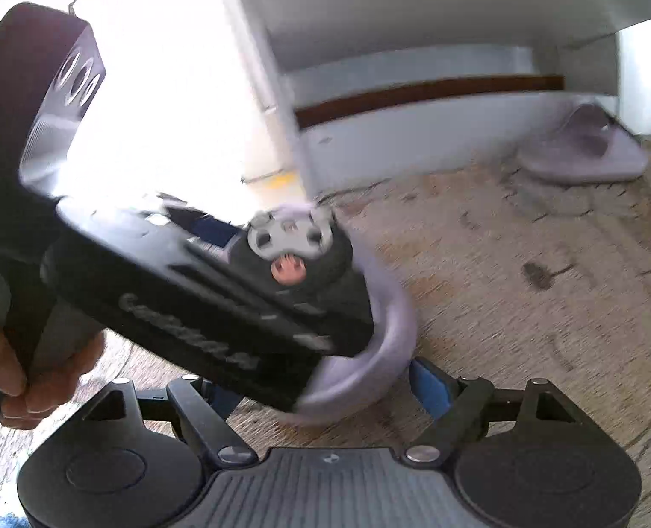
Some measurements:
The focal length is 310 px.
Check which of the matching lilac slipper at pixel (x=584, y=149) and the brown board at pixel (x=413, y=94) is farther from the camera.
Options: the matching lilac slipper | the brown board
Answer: the brown board
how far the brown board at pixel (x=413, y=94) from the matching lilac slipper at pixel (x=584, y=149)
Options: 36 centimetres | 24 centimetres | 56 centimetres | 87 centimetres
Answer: 24 centimetres
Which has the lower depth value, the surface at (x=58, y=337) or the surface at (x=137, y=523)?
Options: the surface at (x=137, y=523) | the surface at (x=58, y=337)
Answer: the surface at (x=137, y=523)
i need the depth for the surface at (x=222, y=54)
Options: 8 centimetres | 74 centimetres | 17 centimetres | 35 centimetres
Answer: 35 centimetres
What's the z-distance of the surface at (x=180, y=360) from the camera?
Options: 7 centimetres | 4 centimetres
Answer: 7 centimetres
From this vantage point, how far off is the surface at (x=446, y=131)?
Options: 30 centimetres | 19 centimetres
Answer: 30 centimetres
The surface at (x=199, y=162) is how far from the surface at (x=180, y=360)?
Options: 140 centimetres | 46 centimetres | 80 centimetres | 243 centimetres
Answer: 46 centimetres
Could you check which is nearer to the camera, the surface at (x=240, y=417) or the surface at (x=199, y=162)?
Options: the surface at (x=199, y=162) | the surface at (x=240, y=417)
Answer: the surface at (x=240, y=417)
